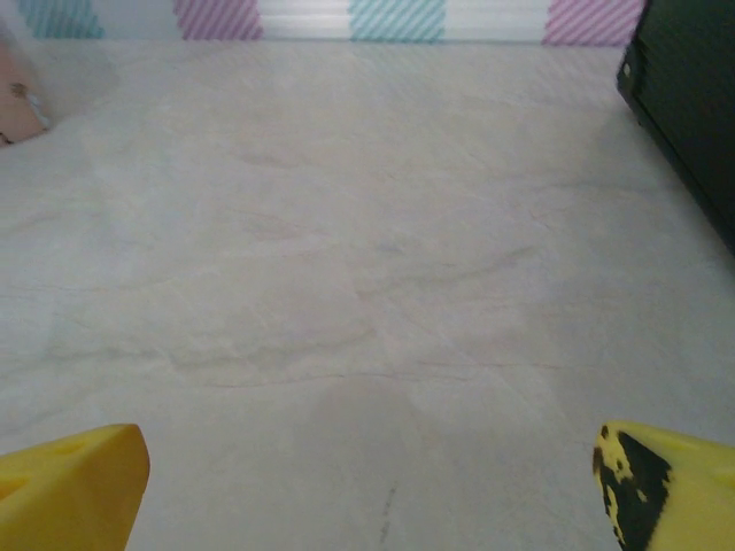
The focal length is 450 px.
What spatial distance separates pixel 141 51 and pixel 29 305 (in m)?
0.309

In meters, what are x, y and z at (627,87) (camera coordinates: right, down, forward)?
(0.172, -0.123, 0.290)

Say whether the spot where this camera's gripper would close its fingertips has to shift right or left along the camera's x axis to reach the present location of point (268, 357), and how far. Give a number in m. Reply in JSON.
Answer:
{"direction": "left", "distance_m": 0.044}

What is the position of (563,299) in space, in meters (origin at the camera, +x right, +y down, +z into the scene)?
(0.095, 0.010, 0.212)

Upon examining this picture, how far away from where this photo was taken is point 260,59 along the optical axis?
40.0cm

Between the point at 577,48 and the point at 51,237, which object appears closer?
the point at 51,237

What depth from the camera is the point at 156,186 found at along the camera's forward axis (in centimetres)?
28.9

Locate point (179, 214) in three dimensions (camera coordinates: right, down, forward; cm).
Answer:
(-11.0, -3.8, 27.0)

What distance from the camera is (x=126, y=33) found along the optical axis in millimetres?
460

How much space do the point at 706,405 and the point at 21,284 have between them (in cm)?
32.9

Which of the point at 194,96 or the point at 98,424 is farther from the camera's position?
the point at 194,96

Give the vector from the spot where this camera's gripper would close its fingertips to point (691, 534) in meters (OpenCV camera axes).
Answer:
(0.048, 0.004, -0.025)

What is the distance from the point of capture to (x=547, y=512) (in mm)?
155

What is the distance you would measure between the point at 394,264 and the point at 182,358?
0.111m

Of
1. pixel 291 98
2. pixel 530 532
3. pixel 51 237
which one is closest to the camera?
pixel 530 532

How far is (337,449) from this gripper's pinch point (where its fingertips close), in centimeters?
8.8

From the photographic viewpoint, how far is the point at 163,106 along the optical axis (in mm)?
357

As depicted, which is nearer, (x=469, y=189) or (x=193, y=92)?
(x=469, y=189)

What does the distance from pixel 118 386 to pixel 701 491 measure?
8.11 inches

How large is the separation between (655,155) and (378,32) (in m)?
0.266

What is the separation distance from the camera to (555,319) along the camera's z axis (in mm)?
205

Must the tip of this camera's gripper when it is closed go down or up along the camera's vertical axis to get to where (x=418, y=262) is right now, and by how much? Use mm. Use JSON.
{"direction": "up", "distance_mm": 43}

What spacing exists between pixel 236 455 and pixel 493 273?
14.3 cm

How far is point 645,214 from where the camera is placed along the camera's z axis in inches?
9.62

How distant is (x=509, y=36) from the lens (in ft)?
1.318

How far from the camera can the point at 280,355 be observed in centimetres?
20.2

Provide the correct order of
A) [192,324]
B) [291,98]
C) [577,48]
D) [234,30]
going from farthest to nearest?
[234,30] > [577,48] > [291,98] > [192,324]
